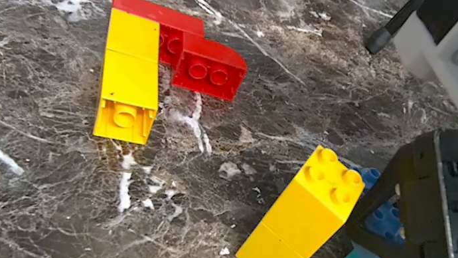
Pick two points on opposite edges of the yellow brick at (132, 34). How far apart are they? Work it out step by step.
True size ≈ 3.1 cm
Opposite edges: (109, 28), (158, 42)
Size in the image = √((158 − 109)² + (42 − 28)²) = 51 px
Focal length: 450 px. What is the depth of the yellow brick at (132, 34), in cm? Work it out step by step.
Depth = focal length × true size / size in the image = 450 × 3.1 / 51 = 27.4 cm
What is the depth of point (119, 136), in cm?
27.2
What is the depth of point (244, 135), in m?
0.327
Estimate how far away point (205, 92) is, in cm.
33.2
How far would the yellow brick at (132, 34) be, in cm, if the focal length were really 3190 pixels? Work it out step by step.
Depth = focal length × true size / size in the image = 3190 × 3.1 / 51 = 193.9 cm
